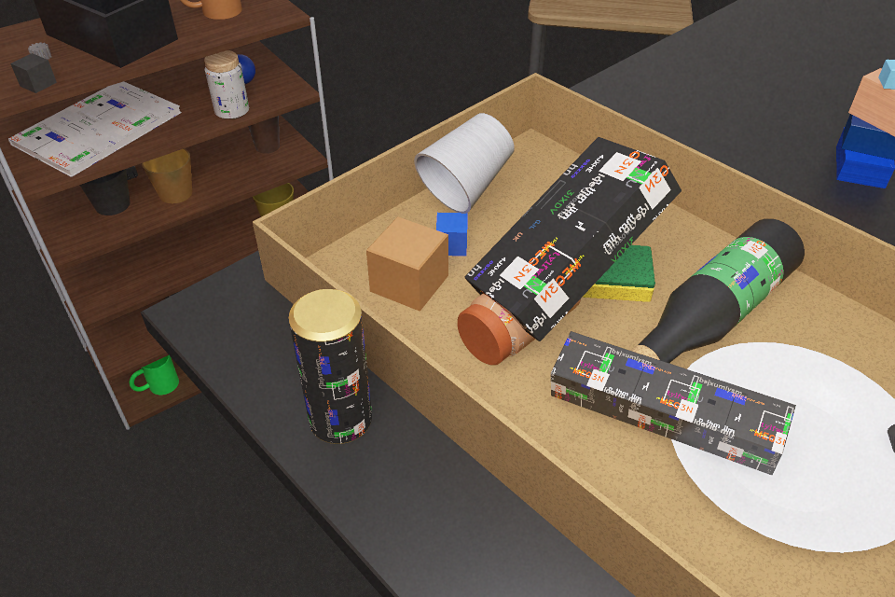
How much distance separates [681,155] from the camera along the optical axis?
847 mm

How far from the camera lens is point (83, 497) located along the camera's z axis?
1.62 m

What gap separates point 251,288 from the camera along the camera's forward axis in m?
0.80

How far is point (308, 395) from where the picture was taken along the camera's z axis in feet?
2.05

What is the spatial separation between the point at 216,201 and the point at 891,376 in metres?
1.22

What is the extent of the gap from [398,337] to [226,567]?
1065 millimetres

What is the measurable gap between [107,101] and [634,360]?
1.23 meters

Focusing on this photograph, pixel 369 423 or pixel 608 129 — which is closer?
pixel 369 423

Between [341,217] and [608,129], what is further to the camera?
[608,129]

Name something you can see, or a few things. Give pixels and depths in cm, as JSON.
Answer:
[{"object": "bottle", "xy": [724, 290], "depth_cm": 70.7}, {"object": "cup", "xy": [465, 160], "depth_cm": 77.8}]

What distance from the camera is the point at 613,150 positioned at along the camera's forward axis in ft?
2.34

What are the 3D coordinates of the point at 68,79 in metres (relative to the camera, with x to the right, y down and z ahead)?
(-0.602, -0.348, 1.273)

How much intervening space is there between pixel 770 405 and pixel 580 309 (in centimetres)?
21.5

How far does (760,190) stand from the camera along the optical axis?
0.80m

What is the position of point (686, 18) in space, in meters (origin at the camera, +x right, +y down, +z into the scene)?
(0.639, -0.748, 2.139)

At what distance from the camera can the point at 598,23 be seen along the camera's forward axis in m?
2.14

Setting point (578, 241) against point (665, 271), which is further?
point (665, 271)

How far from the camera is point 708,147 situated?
38.22 inches
